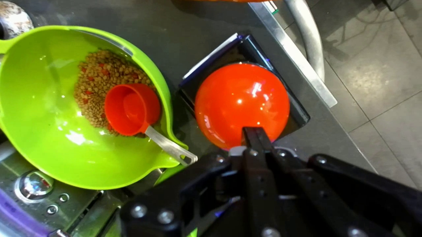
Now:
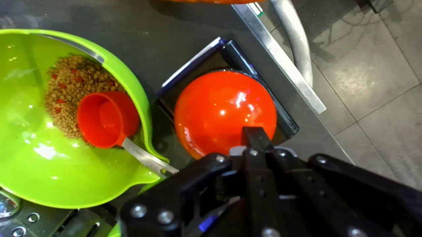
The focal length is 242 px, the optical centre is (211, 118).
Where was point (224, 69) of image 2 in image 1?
[241, 62]
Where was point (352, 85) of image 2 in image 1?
[365, 84]
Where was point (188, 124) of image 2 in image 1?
[208, 113]
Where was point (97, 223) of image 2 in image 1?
[119, 207]
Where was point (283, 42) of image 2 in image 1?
[295, 40]
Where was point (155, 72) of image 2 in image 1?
[176, 66]
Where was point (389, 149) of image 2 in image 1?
[403, 149]
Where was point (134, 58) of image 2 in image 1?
[156, 53]
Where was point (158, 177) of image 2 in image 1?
[177, 162]
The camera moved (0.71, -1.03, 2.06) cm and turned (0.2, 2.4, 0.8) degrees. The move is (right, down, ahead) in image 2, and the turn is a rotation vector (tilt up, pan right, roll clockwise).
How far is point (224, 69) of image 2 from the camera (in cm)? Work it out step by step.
Same point in image 1: (241, 62)
Lens distortion: small
Without the rotation = (241, 62) rotated by (-0.2, -2.4, -0.8) degrees = (230, 63)
Parallax in x = 230 - 224 = 6 px, too small to triangulate
Estimated depth ~ 20.1 cm
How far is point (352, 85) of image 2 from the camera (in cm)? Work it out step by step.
Same point in image 1: (365, 84)
Lens distortion: small
Without the rotation = (365, 84) rotated by (-0.2, -2.4, -0.8) degrees = (351, 84)
Parallax in x = 351 - 352 = -1 px, too small to triangulate
Estimated depth ~ 114.2 cm
